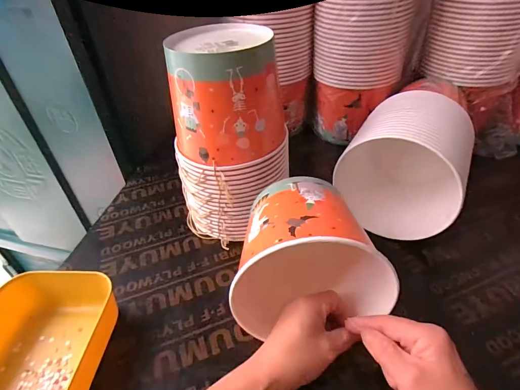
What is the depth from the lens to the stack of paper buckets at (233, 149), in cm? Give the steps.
Edge pixels: (214, 24), (239, 242)
True size parallel to the image plane ≈ 31.0 cm
Apparent size = √((239 − 214)² + (242 − 24)²) = 219 px
Focal length ≈ 320 px
Depth = focal length × true size ÷ apparent size = 320 × 31.0 ÷ 219 = 45.3 cm
